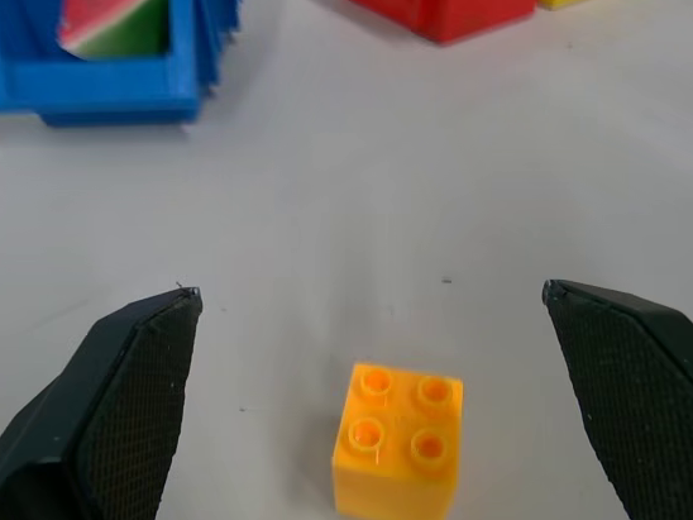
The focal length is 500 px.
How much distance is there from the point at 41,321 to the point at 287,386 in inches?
4.63

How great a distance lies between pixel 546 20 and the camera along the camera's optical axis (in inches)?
16.16

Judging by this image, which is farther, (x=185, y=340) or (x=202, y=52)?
(x=202, y=52)

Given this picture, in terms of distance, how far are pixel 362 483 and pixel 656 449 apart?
3.22 inches

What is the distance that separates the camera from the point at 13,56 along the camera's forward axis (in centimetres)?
28.5

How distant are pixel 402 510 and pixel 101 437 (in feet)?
0.348

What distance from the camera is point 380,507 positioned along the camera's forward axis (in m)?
0.141

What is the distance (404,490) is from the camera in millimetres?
130

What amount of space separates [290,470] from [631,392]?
115 millimetres

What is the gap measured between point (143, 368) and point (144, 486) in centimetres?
1.7

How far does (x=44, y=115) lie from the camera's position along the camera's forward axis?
303 mm

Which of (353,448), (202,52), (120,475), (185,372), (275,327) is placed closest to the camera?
(120,475)

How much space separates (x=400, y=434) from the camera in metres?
0.134

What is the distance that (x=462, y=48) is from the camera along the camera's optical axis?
0.376 metres

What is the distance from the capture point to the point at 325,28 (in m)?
0.399

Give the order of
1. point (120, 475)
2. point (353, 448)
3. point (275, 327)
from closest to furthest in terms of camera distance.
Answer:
point (120, 475), point (353, 448), point (275, 327)

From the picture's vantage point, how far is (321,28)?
399 mm

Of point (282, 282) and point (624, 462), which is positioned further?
point (282, 282)

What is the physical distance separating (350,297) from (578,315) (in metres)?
0.132

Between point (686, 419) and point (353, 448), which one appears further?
point (353, 448)

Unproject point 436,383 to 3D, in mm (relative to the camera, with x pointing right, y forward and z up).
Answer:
(26, 142, -35)

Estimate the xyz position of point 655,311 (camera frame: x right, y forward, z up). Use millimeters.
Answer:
(47, 77, -8)

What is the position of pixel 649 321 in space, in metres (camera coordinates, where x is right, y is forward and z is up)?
(0.045, 0.074, -0.009)
